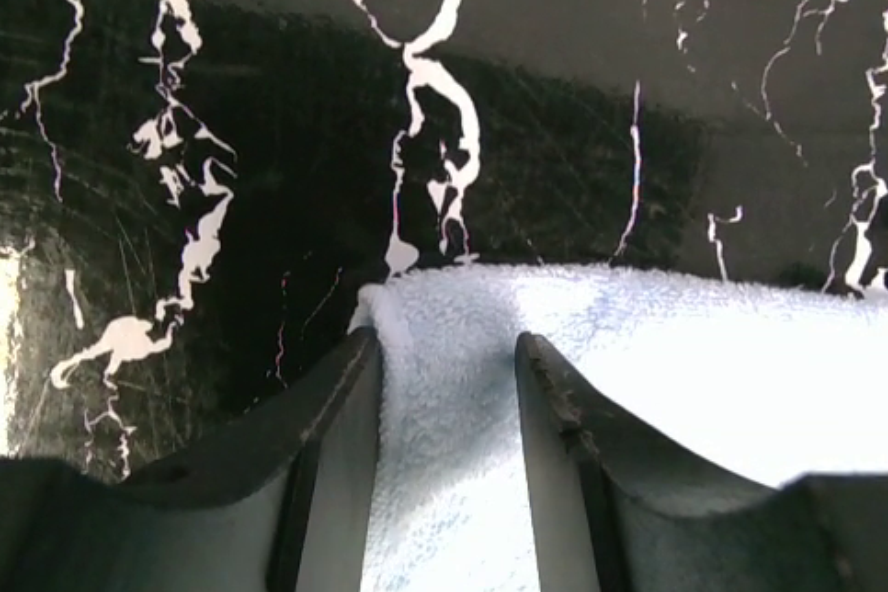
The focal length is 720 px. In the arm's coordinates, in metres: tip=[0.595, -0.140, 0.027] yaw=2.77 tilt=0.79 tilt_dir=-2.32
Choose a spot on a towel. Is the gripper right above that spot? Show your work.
Towel: at (752, 377)
Going straight down, the gripper lands at: (444, 343)
Gap right in the picture ≈ 0.082 m
Gap up in the picture ≈ -0.017 m
Picture right, in the arm's axes = (cos(yaw), sin(yaw)) = (cos(2.77), sin(2.77)) = (-0.932, 0.363)
Picture up, in the arm's axes = (-sin(yaw), cos(yaw)) = (-0.363, -0.932)
Move = gap right * picture right + gap up * picture up = 0.082 * (-0.932, 0.363) + (-0.017) * (-0.363, -0.932) = (-0.070, 0.046) m
Target = tip + move = (0.595, -0.140) + (-0.070, 0.046) = (0.525, -0.094) m
Length of the move = sqrt((-0.070)^2 + 0.046^2) = 0.084 m
Lined up (within 0.02 m)? 0.084 >= 0.02, so no
